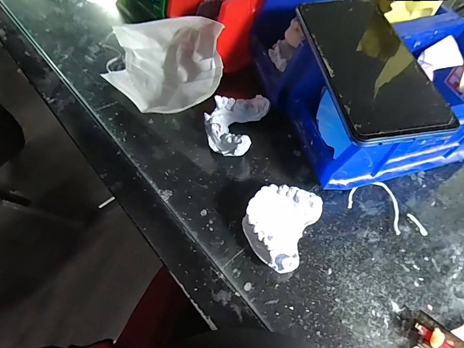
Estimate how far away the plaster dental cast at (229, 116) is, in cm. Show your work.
Opposite edges: (203, 114), (266, 114)
Actual size ~ 6.6 cm
Apparent size = 266 - 203 = 63 px
Focal length ~ 290 px
Depth = focal length * actual size / apparent size = 290 * 6.6 / 63 = 30.4 cm
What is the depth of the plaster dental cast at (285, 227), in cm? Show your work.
Opposite edges: (297, 187), (263, 263)
Actual size ~ 7.0 cm
Apparent size = sqrt((297 - 263)**2 + (263 - 187)**2) = 83 px
Depth = focal length * actual size / apparent size = 290 * 7.0 / 83 = 24.5 cm
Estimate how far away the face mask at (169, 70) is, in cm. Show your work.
Opposite edges: (100, 75), (222, 75)
Actual size ~ 13.6 cm
Apparent size = 222 - 100 = 122 px
Depth = focal length * actual size / apparent size = 290 * 13.6 / 122 = 32.3 cm
